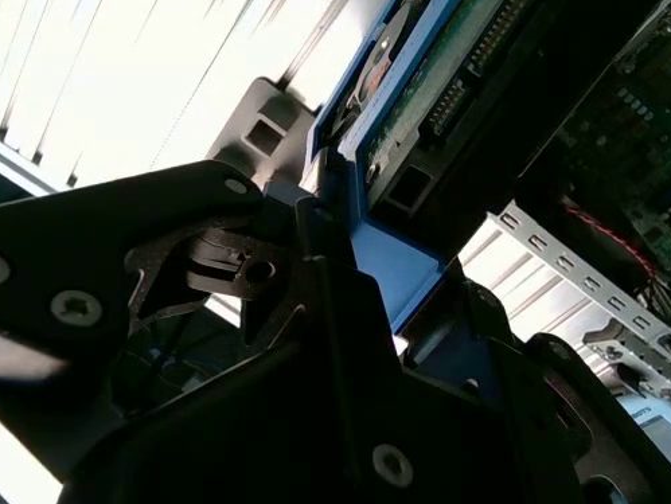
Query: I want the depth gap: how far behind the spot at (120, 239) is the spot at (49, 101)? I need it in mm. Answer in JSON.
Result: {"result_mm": 412}
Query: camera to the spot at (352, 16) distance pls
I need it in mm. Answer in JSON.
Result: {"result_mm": 417}
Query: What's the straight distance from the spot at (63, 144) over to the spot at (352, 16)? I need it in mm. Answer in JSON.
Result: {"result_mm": 309}
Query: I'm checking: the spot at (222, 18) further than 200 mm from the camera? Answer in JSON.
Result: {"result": true}
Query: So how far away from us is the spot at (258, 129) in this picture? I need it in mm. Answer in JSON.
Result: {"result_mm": 442}
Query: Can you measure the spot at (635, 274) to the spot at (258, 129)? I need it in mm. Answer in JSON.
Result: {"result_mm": 297}
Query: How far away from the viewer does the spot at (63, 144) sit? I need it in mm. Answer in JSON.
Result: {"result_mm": 517}
